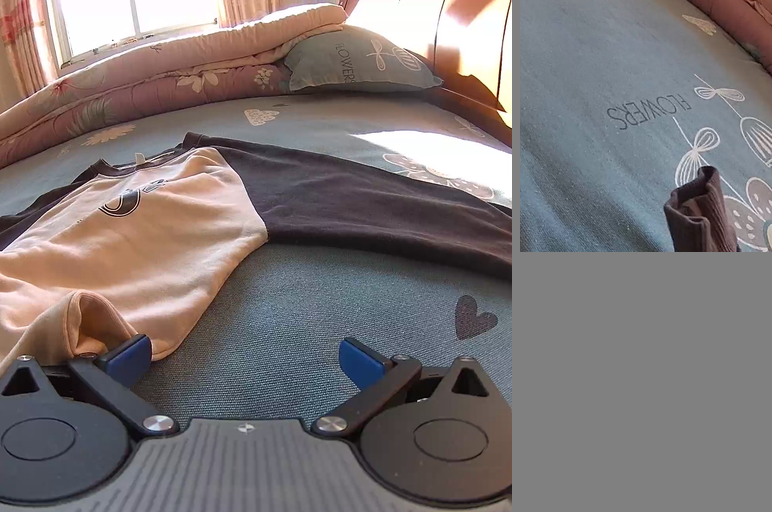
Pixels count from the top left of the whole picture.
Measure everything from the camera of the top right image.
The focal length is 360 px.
**Question:** What's nearer the camera in this picture, pixel column 674, row 141 or pixel column 669, row 11? Reply in plain English.
**Answer:** Pretty sure it's pixel column 674, row 141.

**Question:** From this vantage point, how far off is pixel column 541, row 60 in meters? Round it. Reply in plain English.
**Answer:** Somewhere near 0.36 m.

**Question:** How far is pixel column 522, row 135 from where the picture was taken in meters? Round it. Reply in plain English.
**Answer:** Somewhere near 0.28 m.

**Question:** distance from camera to pixel column 649, row 27 in meters? Round it. Reply in plain English.
**Answer:** It's 0.59 m away.

**Question:** What's the as-the-crow-flies distance from pixel column 622, row 157 to pixel column 541, row 60 in meters? Round it. Reply in plain English.
**Answer:** I get 0.14 m.

**Question:** From this vantage point, how far off is pixel column 622, row 157 in meters? Round it. Reply in plain English.
**Answer:** Roughly 0.32 m.

**Question:** Give me the range from the camera to pixel column 748, row 62. Answer in meters. Round it. Reply in plain English.
**Answer:** Close to 0.76 m.

**Question:** What's the distance between pixel column 748, row 62 and pixel column 674, row 141 in meters? Round it. Reply in plain English.
**Answer:** Straight line: 0.45 m.

